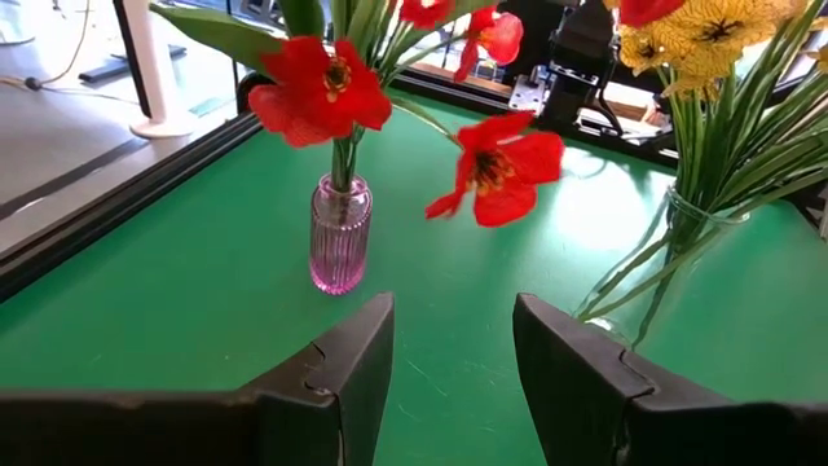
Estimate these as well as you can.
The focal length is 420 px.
Compute the depth of the black frame rail in camera coordinates. I need it in meters. -> 0.424 m.
How wide should I open the fingers to get around the small ribbed pink vase? I need it in meters. -> 0.041 m.
